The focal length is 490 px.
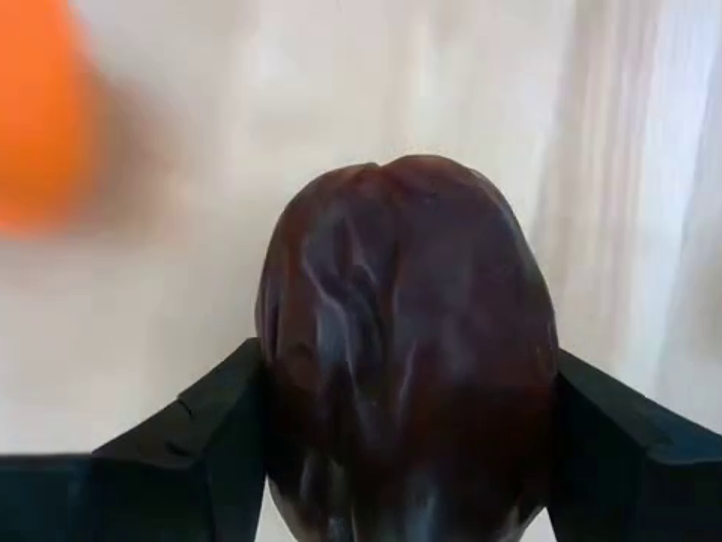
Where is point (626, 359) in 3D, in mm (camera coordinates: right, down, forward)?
(91, 30, 171)

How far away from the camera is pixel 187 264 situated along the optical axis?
14.9 cm

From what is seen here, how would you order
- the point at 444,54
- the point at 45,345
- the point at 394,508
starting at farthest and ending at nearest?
the point at 444,54, the point at 45,345, the point at 394,508

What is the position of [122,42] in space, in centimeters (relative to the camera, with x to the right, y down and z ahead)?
(-7.5, -7.1, 14.8)

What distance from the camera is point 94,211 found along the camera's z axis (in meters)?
0.14

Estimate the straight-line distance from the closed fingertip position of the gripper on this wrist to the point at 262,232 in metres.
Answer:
0.07

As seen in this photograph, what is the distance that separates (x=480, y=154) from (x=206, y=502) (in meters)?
0.14

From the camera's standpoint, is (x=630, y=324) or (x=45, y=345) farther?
(x=630, y=324)

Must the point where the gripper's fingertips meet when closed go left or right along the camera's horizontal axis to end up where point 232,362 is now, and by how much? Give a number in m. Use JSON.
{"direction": "left", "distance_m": 0.029}

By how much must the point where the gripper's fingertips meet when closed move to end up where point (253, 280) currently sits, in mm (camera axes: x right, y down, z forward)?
(-39, -17, 42)

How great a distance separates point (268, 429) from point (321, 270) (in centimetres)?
3.1

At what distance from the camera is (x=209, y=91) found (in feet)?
0.50

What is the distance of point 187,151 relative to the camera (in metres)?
0.15

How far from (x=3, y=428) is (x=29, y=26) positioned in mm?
123

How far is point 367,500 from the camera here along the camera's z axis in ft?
0.24

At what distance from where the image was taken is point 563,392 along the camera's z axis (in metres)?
0.08

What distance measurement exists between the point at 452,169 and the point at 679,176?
0.13 metres

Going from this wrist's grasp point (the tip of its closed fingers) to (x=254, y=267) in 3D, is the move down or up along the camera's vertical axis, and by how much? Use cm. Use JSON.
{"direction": "up", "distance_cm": 2.1}

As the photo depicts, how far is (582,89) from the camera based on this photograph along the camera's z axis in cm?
17.2

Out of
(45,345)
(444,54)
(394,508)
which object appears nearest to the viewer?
(394,508)

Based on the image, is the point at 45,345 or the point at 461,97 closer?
the point at 45,345

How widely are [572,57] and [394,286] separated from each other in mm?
140

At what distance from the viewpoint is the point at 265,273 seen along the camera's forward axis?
9.1 cm

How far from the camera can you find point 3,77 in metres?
0.14

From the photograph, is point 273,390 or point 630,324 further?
point 630,324

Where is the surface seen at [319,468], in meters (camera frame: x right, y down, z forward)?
(-0.007, 0.032, 0.077)

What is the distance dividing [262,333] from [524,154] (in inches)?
4.68
